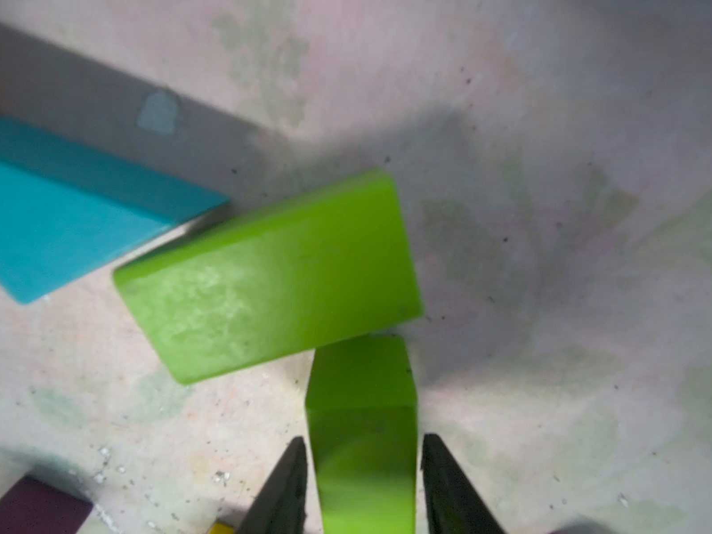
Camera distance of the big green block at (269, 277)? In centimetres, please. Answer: approx. 6.2 cm
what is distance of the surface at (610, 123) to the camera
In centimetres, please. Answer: approx. 8.1 cm
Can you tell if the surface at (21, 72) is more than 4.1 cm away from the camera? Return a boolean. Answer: true
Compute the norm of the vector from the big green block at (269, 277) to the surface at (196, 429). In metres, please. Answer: approx. 0.090 m
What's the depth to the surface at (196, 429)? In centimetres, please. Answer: approx. 11.5 cm
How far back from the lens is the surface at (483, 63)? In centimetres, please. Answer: approx. 7.6 cm
